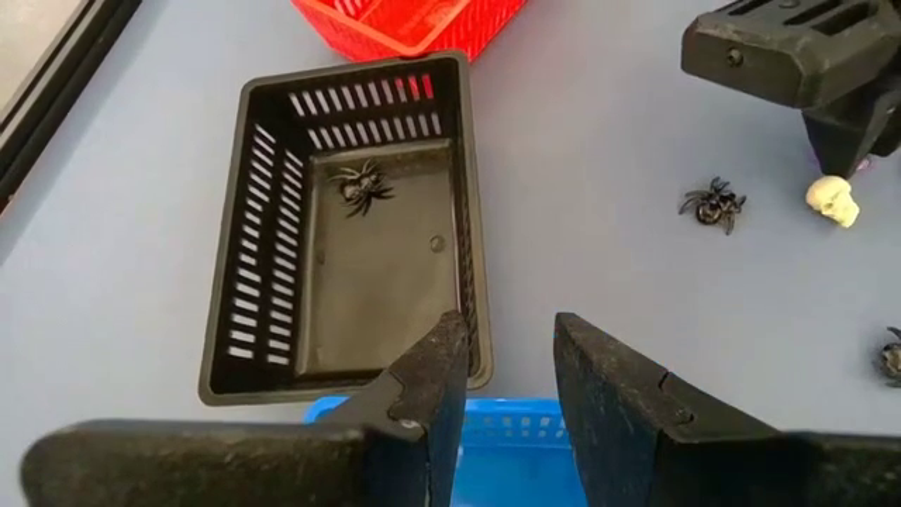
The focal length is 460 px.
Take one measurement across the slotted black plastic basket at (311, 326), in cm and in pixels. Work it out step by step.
Real size ≈ 11.1 cm
Edges: (222, 237), (479, 219)
Size in the image = √((479 − 222)² + (237 − 219)²) = 258 px
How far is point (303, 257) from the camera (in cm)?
24.2
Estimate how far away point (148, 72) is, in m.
0.317
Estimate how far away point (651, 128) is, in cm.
24.9
